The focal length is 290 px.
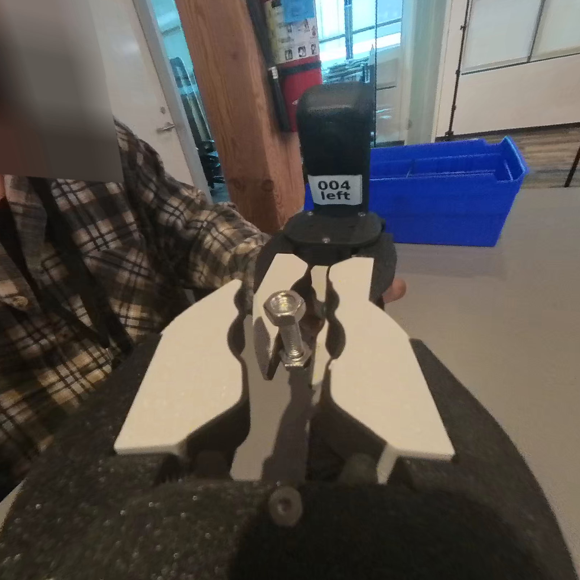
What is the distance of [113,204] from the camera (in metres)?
0.381

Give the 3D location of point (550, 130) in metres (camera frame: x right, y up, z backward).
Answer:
(3.233, 1.964, -3.765)

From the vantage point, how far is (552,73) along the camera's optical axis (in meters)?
3.551

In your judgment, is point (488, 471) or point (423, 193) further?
point (423, 193)

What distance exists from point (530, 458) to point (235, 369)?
23.1 cm

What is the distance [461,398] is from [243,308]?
0.083 m

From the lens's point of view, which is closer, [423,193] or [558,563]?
[558,563]

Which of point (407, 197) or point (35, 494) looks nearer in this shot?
point (35, 494)

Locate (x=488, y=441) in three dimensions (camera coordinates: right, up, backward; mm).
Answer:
(44, -34, -63)

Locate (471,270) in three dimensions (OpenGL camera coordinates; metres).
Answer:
(0.236, 0.024, -0.383)

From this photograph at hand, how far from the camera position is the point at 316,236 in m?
0.213

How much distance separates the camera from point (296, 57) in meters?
0.654

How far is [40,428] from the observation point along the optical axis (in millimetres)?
306

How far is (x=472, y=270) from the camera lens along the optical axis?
0.381m

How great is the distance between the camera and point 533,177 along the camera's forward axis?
104.19 inches

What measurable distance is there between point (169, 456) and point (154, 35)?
2598mm

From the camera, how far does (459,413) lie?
6.9cm

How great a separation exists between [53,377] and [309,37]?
2.526ft

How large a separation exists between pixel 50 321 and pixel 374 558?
15.54 inches

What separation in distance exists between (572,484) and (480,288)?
0.709 feet

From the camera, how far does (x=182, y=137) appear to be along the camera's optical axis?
219.8 cm
